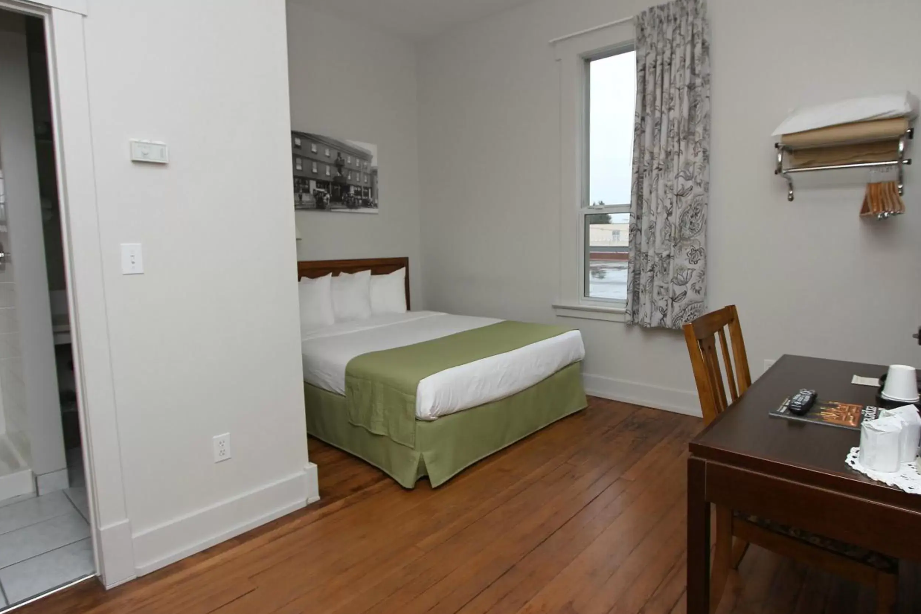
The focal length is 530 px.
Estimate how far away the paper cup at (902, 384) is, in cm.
141.7
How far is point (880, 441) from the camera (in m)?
1.027
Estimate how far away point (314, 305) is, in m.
3.643
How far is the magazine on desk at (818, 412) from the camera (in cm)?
135.5
